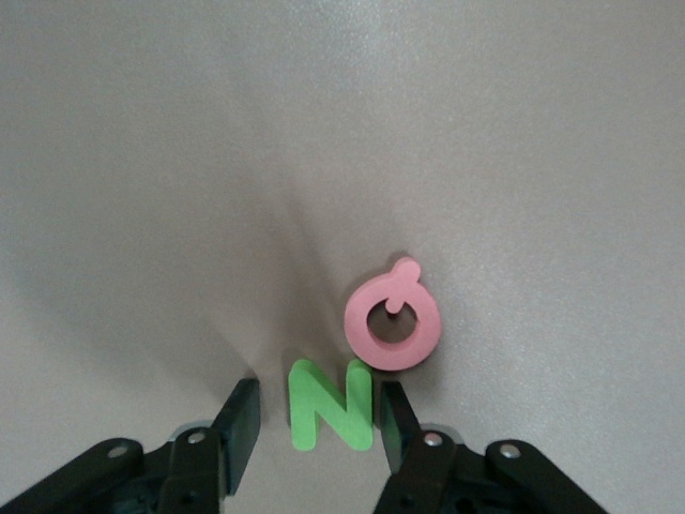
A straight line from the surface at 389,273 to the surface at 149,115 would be 9.7 cm long.
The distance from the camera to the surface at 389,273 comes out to 13.9 cm.
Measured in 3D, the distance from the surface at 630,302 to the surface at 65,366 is 20.6 cm.
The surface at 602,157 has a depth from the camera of 13.5 cm.
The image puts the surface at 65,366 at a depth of 15.5 cm.
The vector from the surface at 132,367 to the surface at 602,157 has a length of 18.1 cm.
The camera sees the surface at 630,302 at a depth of 14.2 cm.
